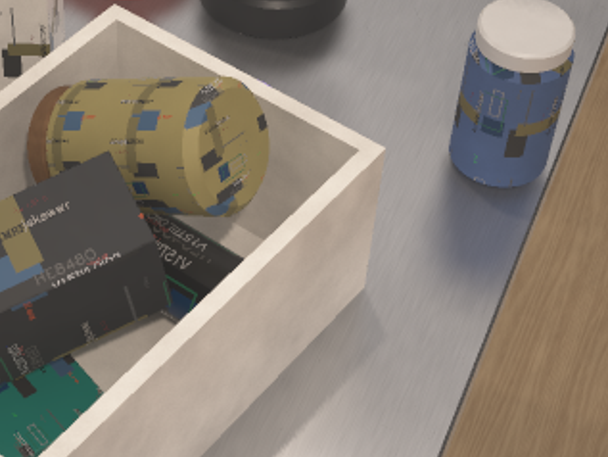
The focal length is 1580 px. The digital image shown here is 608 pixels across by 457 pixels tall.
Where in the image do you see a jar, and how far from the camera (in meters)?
(513,91), 0.983 meters

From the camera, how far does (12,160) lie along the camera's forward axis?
0.935 metres

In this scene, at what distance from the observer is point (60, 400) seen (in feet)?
2.860

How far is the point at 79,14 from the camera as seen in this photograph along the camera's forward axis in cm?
114.4

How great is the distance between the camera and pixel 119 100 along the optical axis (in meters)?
0.866

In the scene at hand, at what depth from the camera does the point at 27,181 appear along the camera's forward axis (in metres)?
0.962
